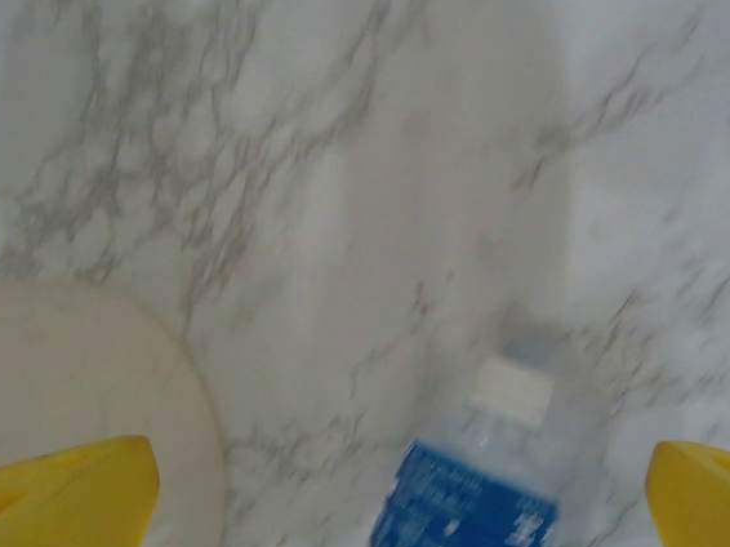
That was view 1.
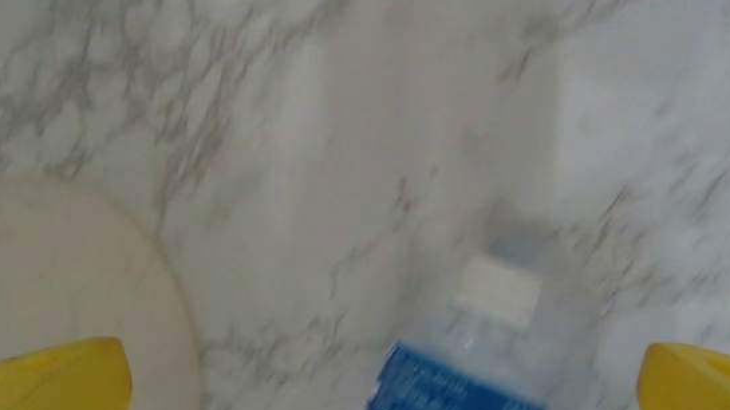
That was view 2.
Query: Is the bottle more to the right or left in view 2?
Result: right
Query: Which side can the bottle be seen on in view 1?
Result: right
